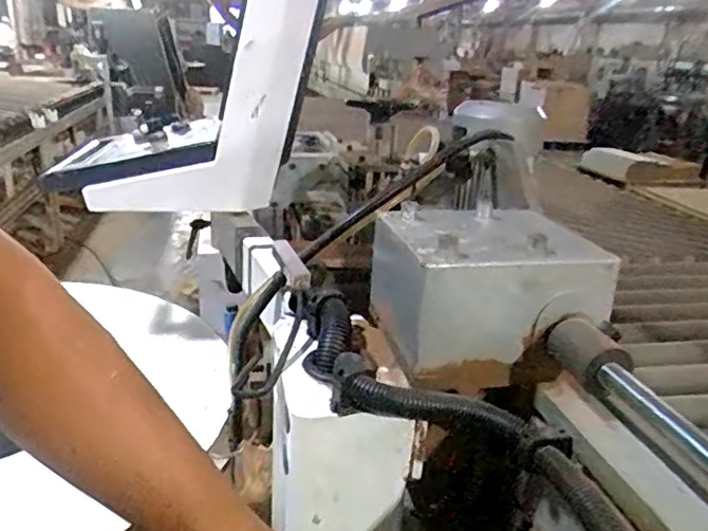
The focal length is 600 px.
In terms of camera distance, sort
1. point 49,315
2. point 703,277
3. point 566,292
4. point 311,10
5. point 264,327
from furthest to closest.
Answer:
1. point 703,277
2. point 311,10
3. point 264,327
4. point 566,292
5. point 49,315

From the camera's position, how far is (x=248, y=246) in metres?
0.82

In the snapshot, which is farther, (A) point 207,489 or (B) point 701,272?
(B) point 701,272

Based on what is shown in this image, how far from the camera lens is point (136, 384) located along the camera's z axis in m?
0.41

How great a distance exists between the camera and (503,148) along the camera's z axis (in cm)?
72.1

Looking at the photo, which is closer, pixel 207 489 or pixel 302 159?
pixel 207 489

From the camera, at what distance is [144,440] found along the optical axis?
15.47 inches

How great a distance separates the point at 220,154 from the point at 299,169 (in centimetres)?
48.6

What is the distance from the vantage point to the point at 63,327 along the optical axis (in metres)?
0.38

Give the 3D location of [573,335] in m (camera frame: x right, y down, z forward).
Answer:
(0.162, 0.052, 0.448)

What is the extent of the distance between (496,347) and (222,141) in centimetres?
54.0

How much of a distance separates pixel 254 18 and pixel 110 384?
60.1 centimetres

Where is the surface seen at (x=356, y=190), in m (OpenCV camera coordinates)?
(0.006, -0.157, 1.276)

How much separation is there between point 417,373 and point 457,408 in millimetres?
39

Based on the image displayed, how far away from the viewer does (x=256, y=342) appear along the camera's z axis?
0.74 m

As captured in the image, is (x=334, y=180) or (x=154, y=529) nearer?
(x=154, y=529)

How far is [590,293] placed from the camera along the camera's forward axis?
0.44 meters

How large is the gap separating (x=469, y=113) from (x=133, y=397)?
58.0cm

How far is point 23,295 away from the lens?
371mm

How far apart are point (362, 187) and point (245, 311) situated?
1.853 ft

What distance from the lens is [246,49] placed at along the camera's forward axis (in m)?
0.83

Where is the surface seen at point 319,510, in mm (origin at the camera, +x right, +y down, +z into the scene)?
(-27, 196, 484)

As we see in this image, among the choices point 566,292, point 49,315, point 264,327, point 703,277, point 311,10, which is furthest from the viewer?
point 703,277
